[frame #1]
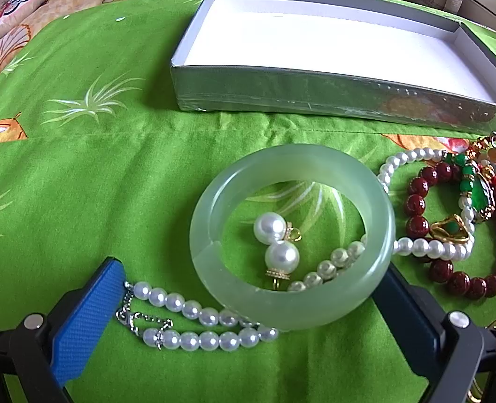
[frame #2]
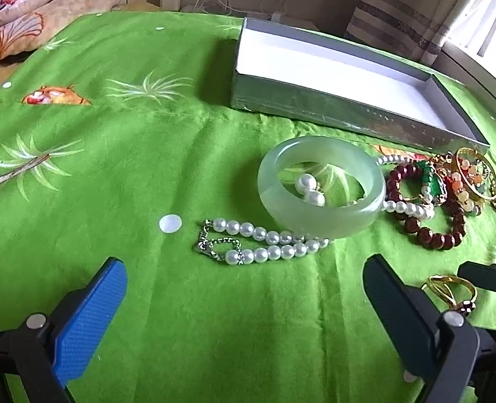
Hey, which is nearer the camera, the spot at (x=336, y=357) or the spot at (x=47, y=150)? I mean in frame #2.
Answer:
The spot at (x=336, y=357)
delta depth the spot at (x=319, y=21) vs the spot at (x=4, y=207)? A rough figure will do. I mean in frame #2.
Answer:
Approximately 844 millimeters
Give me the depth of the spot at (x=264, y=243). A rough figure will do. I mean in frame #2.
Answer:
Approximately 156 millimeters
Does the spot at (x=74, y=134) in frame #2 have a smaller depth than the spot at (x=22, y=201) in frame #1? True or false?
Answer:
False
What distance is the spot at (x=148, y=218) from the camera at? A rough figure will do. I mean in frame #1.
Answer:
Approximately 129 millimeters
